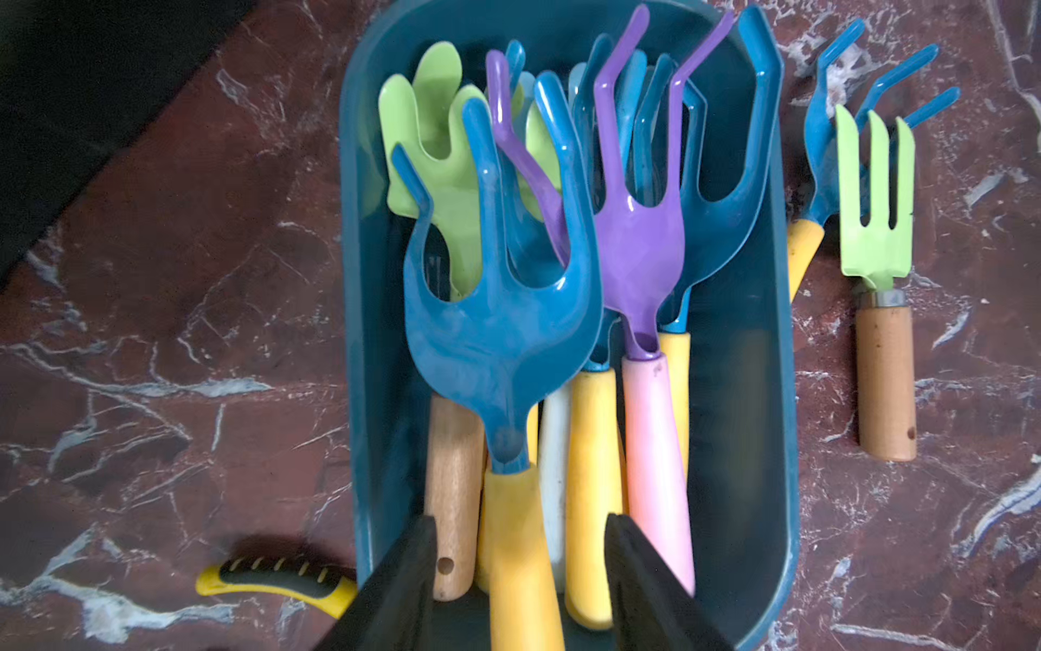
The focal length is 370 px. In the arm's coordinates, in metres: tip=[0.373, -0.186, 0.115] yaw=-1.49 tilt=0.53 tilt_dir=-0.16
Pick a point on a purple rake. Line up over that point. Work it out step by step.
Purple rake: pixel (637, 247)
Where the gripper would land: (511, 498)
Offset right in the image: about 0.052 m
Offset up in the image: about 0.080 m
Image right, in the arm's axes = (cos(yaw), sin(yaw)) = (cos(-1.49), sin(-1.49)) = (0.081, -0.997)
Image up, in the arm's axes = (-sin(yaw), cos(yaw)) = (0.997, 0.081)
Move = offset right * image right + offset up * image up = 0.052 * (0.081, -0.997) + 0.080 * (0.997, 0.081) = (0.084, -0.045) m
New position = tip + move = (0.373, -0.186) + (0.084, -0.045) = (0.457, -0.231) m
Distance to move = sqrt(0.084^2 + (-0.045)^2) = 0.095 m
Lined up to begin with (within 0.02 m)? 0.095 >= 0.02, so no
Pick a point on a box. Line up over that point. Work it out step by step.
Box: pixel (731, 422)
Where the gripper would land: (511, 498)
Offset right in the image: about 0.105 m
Offset up in the image: about 0.012 m
Image right, in the arm's axes = (cos(yaw), sin(yaw)) = (cos(-1.49), sin(-1.49)) = (0.081, -0.997)
Image up, in the arm's axes = (-sin(yaw), cos(yaw)) = (0.997, 0.081)
Move = offset right * image right + offset up * image up = 0.105 * (0.081, -0.997) + 0.012 * (0.997, 0.081) = (0.020, -0.104) m
New position = tip + move = (0.373, -0.186) + (0.020, -0.104) = (0.393, -0.290) m
Distance to move = sqrt(0.020^2 + (-0.104)^2) = 0.106 m
Lined up to begin with (within 0.02 m)? 0.106 >= 0.02, so no
